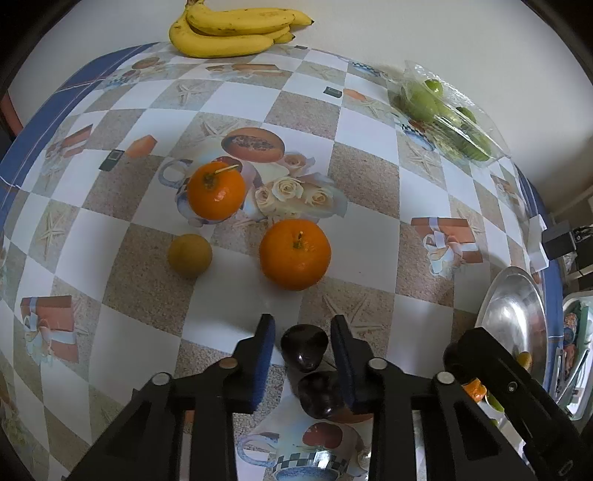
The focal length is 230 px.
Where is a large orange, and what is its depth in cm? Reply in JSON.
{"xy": [295, 251], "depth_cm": 11.4}
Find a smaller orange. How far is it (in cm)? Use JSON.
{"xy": [215, 196], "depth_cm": 11.9}
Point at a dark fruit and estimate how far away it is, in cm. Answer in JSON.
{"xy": [303, 343], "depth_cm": 11.1}
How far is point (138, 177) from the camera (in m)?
0.139
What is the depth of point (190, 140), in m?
0.157
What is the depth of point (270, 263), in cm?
11.7
